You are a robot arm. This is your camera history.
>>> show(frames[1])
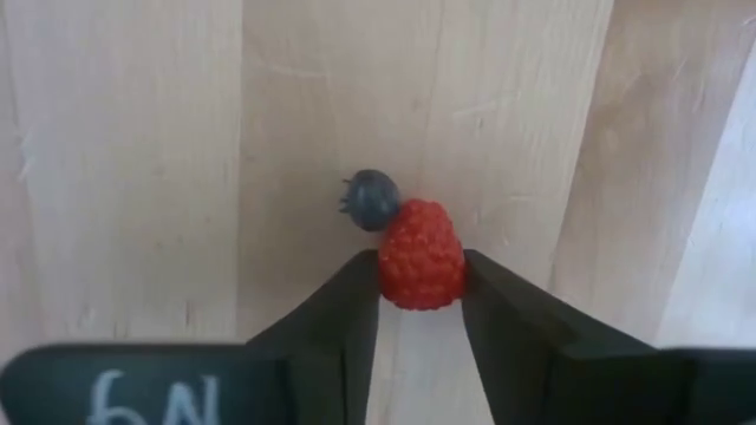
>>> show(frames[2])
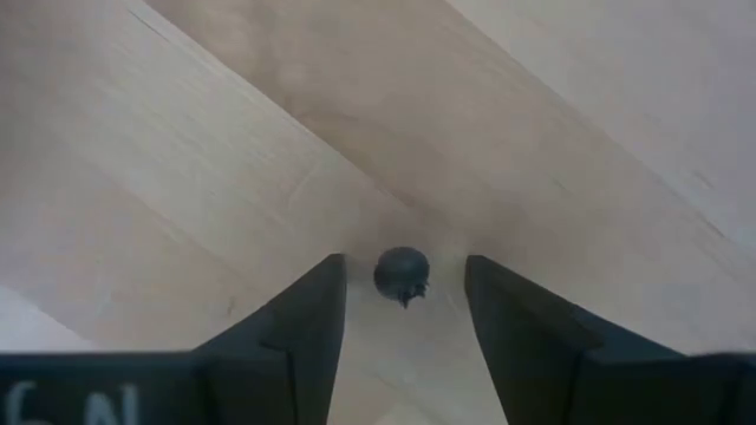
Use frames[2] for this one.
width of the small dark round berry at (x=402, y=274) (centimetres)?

1.5 cm.

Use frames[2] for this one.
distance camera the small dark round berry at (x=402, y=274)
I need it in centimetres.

10.0 cm.

